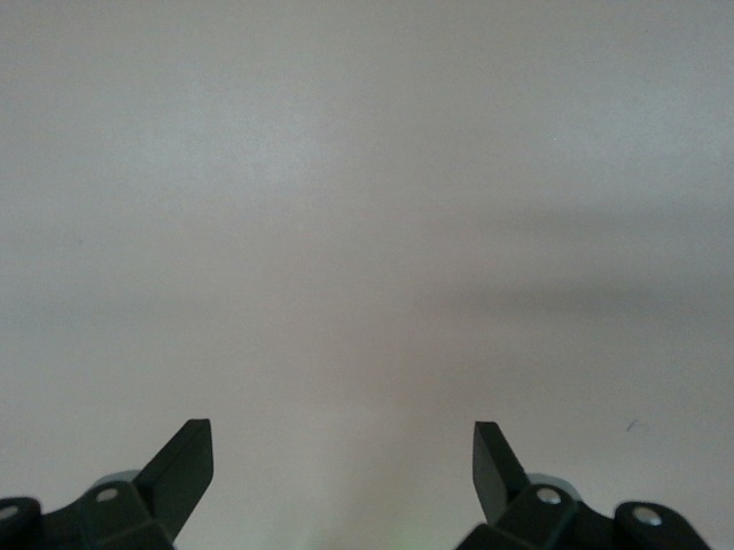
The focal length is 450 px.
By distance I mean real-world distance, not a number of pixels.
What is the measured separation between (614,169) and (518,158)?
0.110 meters

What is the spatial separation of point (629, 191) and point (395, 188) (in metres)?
0.273

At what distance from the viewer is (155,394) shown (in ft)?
2.044

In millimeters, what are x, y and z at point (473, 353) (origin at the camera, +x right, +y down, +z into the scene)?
(134, 95, 580)

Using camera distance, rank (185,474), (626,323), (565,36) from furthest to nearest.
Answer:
(626,323)
(565,36)
(185,474)

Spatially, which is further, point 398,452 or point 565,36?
point 398,452

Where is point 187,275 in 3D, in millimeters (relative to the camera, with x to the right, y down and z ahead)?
(-238, -7, 578)

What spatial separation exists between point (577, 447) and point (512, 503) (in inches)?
23.11

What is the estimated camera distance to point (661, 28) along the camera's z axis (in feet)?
1.566

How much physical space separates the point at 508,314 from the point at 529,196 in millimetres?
148

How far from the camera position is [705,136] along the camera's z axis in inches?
19.60

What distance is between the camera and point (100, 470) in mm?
718

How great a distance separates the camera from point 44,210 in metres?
0.570

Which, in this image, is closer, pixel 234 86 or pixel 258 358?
pixel 234 86

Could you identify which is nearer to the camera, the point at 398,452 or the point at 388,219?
the point at 388,219

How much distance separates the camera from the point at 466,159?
52.3 centimetres

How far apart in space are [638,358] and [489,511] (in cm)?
54.6

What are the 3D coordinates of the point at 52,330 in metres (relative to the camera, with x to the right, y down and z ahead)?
(-0.437, 0.068, 0.607)

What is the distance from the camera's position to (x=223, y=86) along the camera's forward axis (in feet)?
1.711

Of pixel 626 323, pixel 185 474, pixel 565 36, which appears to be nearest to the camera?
pixel 185 474

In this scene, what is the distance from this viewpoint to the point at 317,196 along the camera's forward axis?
1.787ft

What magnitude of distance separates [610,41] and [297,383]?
0.555 metres

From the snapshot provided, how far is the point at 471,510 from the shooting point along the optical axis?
2.321ft
